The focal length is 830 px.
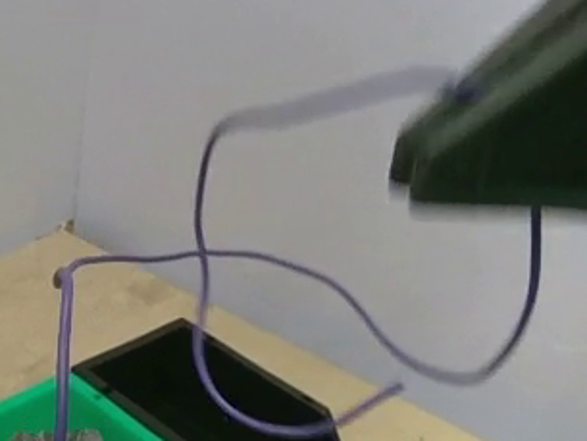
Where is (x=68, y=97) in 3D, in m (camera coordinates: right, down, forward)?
(-0.235, -0.130, 0.854)

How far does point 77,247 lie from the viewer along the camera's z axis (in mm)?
879

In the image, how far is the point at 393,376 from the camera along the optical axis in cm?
80.0

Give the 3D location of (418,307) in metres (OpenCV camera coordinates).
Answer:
(0.106, 0.078, 0.772)

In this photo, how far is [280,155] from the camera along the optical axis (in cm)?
80.0

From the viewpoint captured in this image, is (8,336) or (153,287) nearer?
(8,336)

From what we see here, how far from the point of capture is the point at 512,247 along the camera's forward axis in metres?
0.723

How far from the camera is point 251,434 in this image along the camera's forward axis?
0.621m

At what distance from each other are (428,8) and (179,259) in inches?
13.67

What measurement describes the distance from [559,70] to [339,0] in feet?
1.975

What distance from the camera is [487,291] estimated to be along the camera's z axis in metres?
0.741

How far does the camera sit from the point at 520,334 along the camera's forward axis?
2.398ft

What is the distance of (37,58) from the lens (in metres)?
0.793

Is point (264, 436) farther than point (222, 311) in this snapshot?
No

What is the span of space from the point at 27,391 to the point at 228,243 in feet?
1.171

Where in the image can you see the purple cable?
[62,351]

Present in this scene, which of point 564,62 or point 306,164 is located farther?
point 306,164
